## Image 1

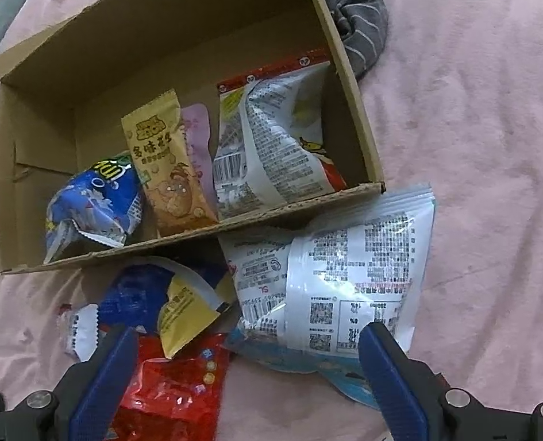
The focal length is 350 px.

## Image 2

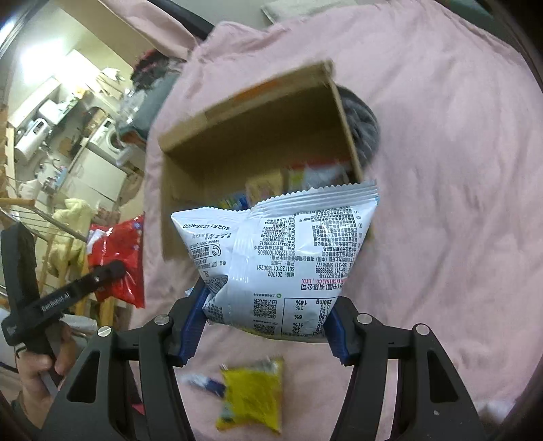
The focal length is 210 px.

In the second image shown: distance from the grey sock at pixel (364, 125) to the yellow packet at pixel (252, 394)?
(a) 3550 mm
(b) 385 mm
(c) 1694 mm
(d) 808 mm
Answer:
(b) 385 mm
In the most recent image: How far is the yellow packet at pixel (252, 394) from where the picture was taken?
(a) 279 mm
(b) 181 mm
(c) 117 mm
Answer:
(b) 181 mm
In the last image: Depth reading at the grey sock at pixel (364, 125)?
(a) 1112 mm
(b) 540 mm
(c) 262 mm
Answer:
(c) 262 mm
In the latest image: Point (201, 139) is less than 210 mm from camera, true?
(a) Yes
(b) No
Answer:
(b) No
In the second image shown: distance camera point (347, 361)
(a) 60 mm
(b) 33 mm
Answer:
(a) 60 mm
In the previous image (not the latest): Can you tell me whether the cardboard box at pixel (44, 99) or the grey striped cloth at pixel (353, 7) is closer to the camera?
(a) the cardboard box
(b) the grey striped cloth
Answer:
(b) the grey striped cloth
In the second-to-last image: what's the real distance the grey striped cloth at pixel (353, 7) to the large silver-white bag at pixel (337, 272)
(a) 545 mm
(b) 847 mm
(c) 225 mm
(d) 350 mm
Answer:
(c) 225 mm
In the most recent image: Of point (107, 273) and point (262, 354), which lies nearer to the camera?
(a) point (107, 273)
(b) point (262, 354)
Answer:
(a) point (107, 273)
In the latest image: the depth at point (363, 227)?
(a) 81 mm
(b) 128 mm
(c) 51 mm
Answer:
(a) 81 mm
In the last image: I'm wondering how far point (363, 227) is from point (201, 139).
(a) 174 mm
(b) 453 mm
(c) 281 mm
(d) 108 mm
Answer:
(c) 281 mm
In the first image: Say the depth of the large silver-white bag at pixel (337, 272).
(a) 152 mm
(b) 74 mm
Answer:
(a) 152 mm
